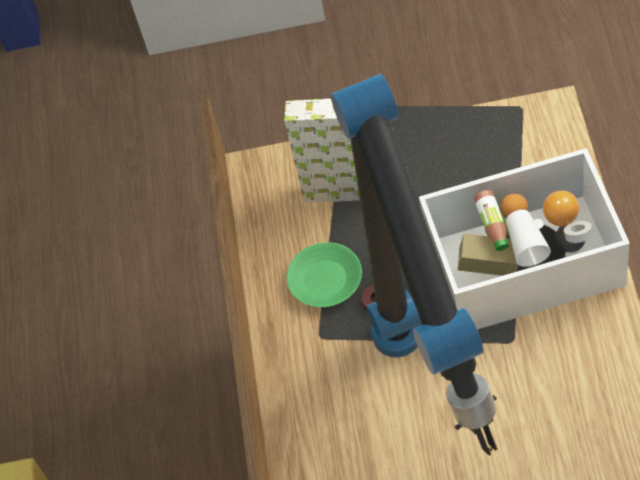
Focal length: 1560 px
In the actual world, the spot at (616, 205) is how far from the spot at (494, 242) in meters? Number only.
1.32
closer one? the spot at (378, 135) / the block at (485, 256)
spot at (378, 135)
Measure the spot at (440, 271) to the block at (485, 256), straight line. Use meters. Number only.
0.78
